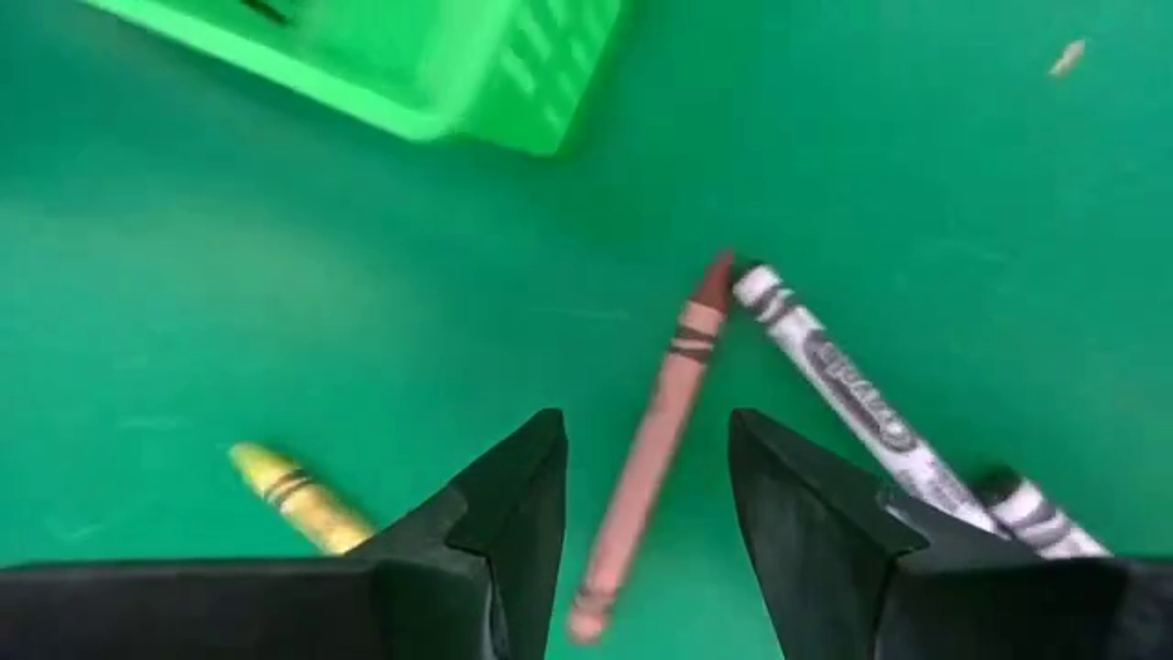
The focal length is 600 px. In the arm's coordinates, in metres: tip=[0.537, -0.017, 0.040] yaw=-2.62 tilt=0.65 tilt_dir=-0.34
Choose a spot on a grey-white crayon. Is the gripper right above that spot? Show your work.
Grey-white crayon: at (834, 374)
Spot straight below the gripper: (682, 435)
Gap right in the picture ≈ 0.032 m
Gap up in the picture ≈ 0.013 m
Picture right, in the arm's axes = (cos(yaw), sin(yaw)) = (cos(-2.62), sin(-2.62)) = (-0.867, -0.498)
Picture up, in the arm's axes = (-sin(yaw), cos(yaw)) = (0.498, -0.867)
Move = gap right × picture right + gap up × picture up = 0.032 × (-0.867, -0.498) + 0.013 × (0.498, -0.867) = (-0.021, -0.027) m
Goal = tip + move = (0.537, -0.017) + (-0.021, -0.027) = (0.516, -0.044) m
Distance to move = √((-0.021)² + (-0.027)²) = 0.034 m
Lined up (within 0.02 m)? 0.034 ≥ 0.02, so no
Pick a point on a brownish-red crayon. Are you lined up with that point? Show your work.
Brownish-red crayon: at (631, 505)
Spot straight below the gripper: (682, 435)
Gap right in the picture ≈ -0.011 m
Gap up in the picture ≈ -0.015 m
Picture right, in the arm's axes = (cos(yaw), sin(yaw)) = (cos(-2.62), sin(-2.62)) = (-0.867, -0.498)
Picture up, in the arm's axes = (-sin(yaw), cos(yaw)) = (0.498, -0.867)
Move = gap right × picture right + gap up × picture up = -0.011 × (-0.867, -0.498) + (-0.015) × (0.498, -0.867) = (0.002, 0.018) m
Goal = tip + move = (0.537, -0.017) + (0.002, 0.018) = (0.539, 0.001) m
Distance to move = √(0.002² + 0.018²) = 0.018 m
Lined up (within 0.02 m)? 0.018 < 0.02, so yes
